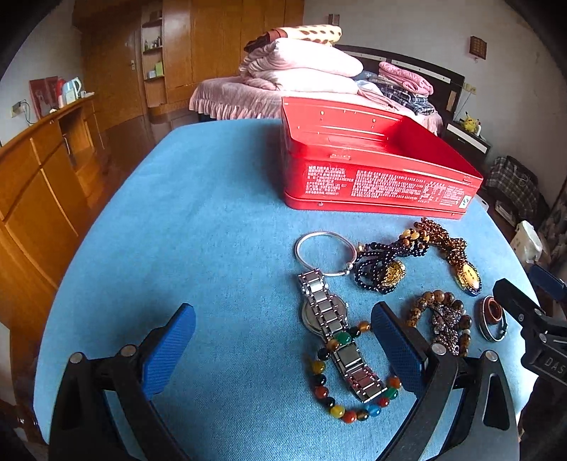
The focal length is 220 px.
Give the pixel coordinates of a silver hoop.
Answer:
(324, 254)

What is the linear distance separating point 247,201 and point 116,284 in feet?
0.48

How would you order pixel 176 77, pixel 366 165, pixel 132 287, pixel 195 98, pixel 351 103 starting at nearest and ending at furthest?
1. pixel 132 287
2. pixel 366 165
3. pixel 351 103
4. pixel 195 98
5. pixel 176 77

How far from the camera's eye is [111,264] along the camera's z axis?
0.15 m

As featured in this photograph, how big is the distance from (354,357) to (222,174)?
232mm

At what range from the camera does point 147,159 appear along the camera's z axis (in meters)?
0.28

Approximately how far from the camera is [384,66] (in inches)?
47.67

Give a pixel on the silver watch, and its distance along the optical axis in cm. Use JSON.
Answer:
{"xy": [335, 330], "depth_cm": 12.2}

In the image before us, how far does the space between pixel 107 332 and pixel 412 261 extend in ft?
0.84

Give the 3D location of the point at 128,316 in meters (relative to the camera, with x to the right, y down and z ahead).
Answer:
(-0.113, 0.054, 0.122)

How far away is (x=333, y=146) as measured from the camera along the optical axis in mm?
159

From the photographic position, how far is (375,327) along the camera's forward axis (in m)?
0.10

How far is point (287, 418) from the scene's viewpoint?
9.1cm

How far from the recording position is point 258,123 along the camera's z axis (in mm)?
380

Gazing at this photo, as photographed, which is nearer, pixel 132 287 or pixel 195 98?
pixel 132 287

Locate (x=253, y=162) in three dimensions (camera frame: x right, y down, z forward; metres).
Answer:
(-0.038, -0.102, 0.268)

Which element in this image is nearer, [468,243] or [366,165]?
[366,165]

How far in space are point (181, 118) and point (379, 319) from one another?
306.9 cm

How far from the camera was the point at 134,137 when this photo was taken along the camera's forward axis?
1.89m
